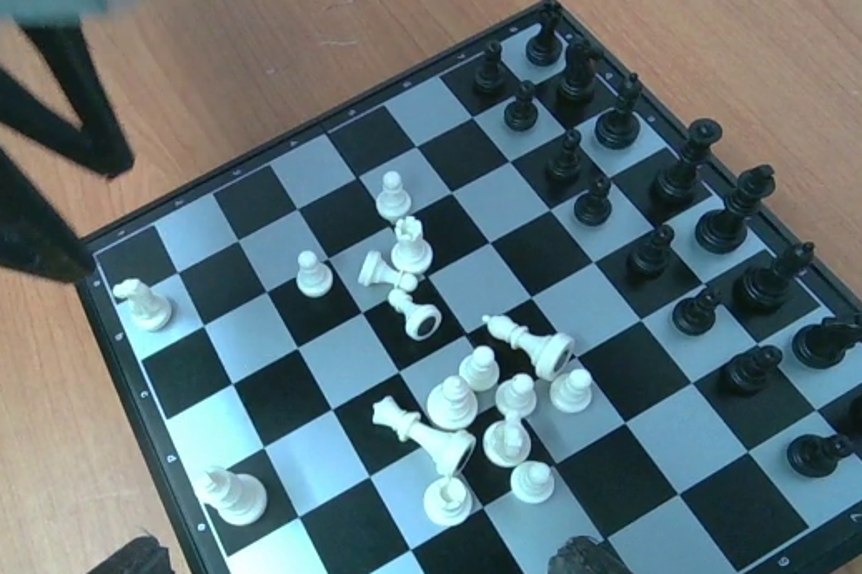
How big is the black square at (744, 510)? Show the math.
True size ≈ 3.1 cm
Endpoints: (710, 536), (776, 487)
Apparent size = √((776 − 710)² + (536 − 487)²) = 82 px
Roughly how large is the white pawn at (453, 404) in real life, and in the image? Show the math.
True size ≈ 1.9 cm
Endpoints: (431, 420), (472, 391)
Apparent size = √((472 − 431)² + (420 − 391)²) = 50 px
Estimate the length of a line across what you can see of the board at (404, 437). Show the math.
True size ≈ 28.0 cm
Endpoints: (186, 550), (793, 238)
Apparent size = √((793 − 186)² + (550 − 238)²) = 682 px
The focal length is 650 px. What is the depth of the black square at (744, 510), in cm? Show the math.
Depth = focal length × true size ÷ apparent size = 650 × 3.1 ÷ 82 = 24.6 cm
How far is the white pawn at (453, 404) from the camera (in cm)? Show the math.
Depth = focal length × true size ÷ apparent size = 650 × 1.9 ÷ 50 = 24.7 cm
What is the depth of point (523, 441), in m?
0.247
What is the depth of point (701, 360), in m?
0.257
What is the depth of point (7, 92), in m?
0.209
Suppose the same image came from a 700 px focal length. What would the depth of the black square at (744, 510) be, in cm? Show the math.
Depth = focal length × true size ÷ apparent size = 700 × 3.1 ÷ 82 = 26.5 cm
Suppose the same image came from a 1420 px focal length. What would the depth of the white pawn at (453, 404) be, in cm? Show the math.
Depth = focal length × true size ÷ apparent size = 1420 × 1.9 ÷ 50 = 54.0 cm
